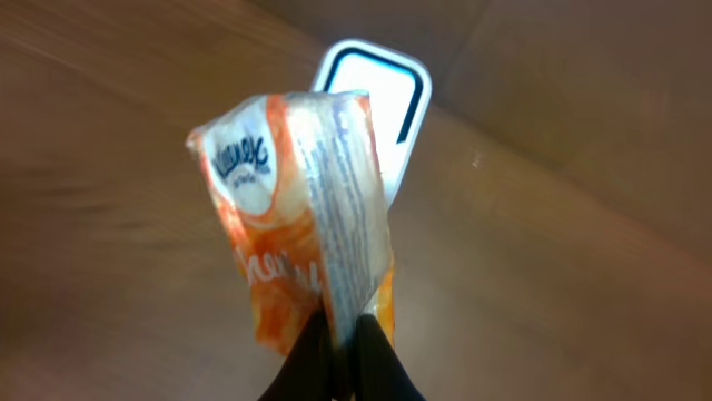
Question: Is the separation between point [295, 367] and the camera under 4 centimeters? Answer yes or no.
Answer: No

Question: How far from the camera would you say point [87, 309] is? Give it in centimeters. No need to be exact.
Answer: 27 centimeters

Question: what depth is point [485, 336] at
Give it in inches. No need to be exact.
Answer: 12 inches

